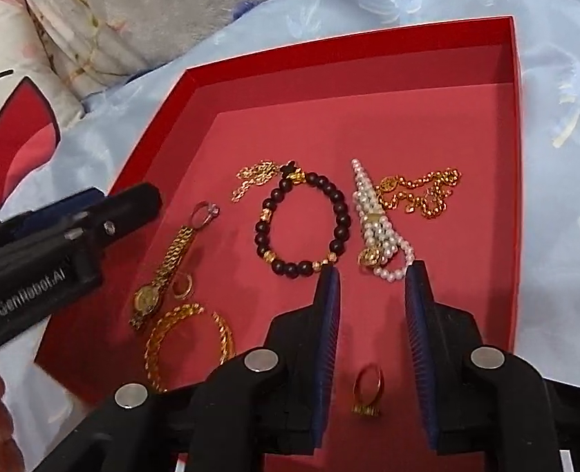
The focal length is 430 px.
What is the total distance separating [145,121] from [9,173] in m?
0.237

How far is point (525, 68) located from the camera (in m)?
0.212

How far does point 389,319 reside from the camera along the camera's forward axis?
191 millimetres

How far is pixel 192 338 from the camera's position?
9.33 inches

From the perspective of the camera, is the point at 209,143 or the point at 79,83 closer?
the point at 209,143

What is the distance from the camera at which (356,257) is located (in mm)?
215

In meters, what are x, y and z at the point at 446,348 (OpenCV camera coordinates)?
(0.031, 0.024, 0.081)

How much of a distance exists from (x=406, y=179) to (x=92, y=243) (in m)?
0.161

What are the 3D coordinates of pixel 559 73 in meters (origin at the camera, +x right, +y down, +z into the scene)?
(0.157, -0.093, 0.202)

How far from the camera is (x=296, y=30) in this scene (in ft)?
1.095

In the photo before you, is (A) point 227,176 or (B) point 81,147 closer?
(A) point 227,176

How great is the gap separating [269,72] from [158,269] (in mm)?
153

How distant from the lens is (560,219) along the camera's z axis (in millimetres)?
179

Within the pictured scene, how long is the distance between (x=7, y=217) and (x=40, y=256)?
1.452 feet

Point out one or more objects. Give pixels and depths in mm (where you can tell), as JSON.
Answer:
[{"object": "gold ring", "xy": [367, 389]}, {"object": "dark bead bracelet", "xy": [301, 223]}, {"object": "red tray", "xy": [342, 46], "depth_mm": 244}]

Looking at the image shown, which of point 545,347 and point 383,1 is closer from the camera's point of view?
point 545,347

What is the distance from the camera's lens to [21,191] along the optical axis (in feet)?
1.521

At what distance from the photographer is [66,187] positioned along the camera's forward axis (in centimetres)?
40.7
